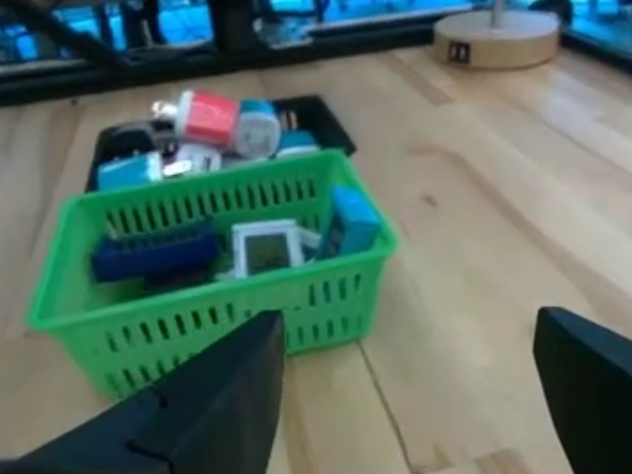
Can you tell how far the surface at x=362, y=437 is from the camera, in meters?
0.235 m.
Check whether the surface at x=623, y=175 lies at a greater depth than the surface at x=565, y=437.
Yes.
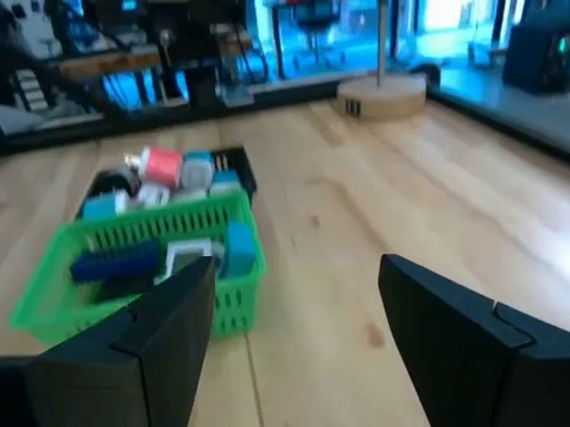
Can you tell how far the surface at x=156, y=110 is from the camera, in meters?
0.690 m.
Check whether the surface at x=252, y=345 lies at a greater depth than the surface at x=280, y=116.
No.
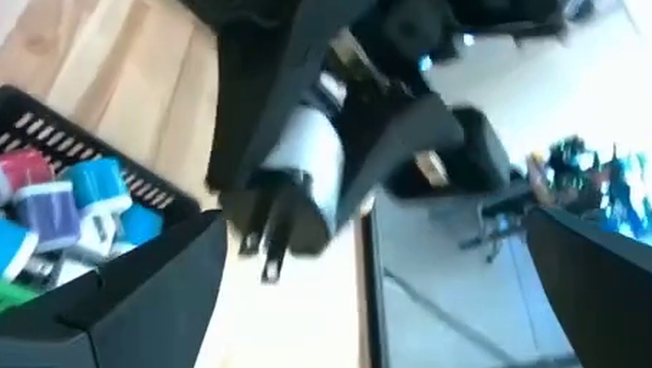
Can you tell how far the surface at x=250, y=332 is from the camera, in meters?
0.447 m.
Check whether the surface at x=354, y=180 lies at a greater depth than the surface at x=481, y=252.
No.
